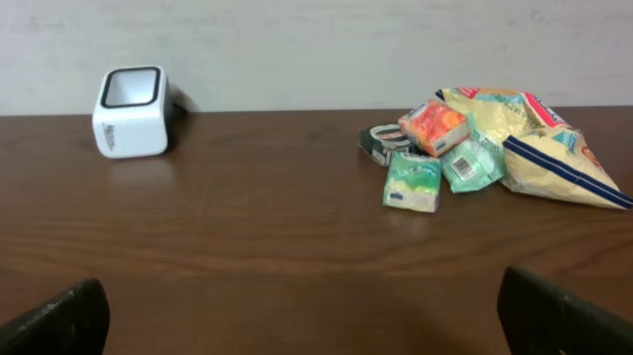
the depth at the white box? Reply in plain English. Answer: Maybe 457 millimetres.
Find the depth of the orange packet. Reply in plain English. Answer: Close to 432 millimetres.
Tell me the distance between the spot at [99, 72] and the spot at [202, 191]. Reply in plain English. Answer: roughly 315 millimetres
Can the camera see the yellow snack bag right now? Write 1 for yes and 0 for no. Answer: 1
